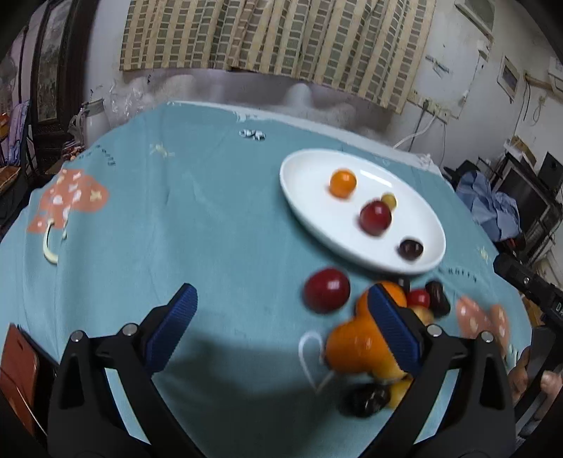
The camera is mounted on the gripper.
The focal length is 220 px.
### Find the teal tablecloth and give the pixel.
[197, 225]

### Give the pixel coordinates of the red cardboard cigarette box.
Not in this picture

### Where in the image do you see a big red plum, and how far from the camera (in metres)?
[327, 290], 0.159 m

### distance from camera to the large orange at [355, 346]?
0.119 m

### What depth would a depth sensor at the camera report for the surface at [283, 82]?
0.879 m

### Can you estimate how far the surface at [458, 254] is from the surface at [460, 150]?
1.246 m

